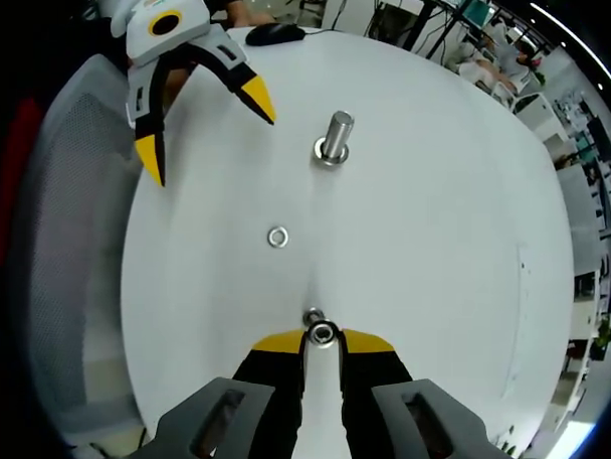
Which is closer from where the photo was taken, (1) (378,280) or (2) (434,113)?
(1) (378,280)

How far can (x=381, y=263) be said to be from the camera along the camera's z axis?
0.200 meters

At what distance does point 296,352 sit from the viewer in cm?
8.0

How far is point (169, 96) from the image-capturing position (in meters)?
0.232

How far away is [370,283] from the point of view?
0.637 feet

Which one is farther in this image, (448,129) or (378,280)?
(448,129)

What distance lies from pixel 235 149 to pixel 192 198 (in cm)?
7.0

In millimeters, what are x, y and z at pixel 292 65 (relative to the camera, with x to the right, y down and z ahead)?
(-22, -252, 258)

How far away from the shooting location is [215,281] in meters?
0.181

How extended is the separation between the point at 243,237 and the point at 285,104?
6.80 inches

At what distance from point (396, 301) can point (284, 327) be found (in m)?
0.112

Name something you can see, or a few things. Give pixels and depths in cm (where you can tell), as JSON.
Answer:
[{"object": "dark mouse", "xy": [271, 32]}, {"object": "small washer", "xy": [321, 336], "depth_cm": 11.8}]

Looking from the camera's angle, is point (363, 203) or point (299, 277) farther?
point (363, 203)

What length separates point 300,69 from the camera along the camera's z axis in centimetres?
25.6

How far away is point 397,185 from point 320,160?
9.3 centimetres

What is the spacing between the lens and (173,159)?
20.5cm

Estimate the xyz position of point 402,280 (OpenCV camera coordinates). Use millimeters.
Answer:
(99, 51, 197)

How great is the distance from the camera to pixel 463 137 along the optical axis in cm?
26.4
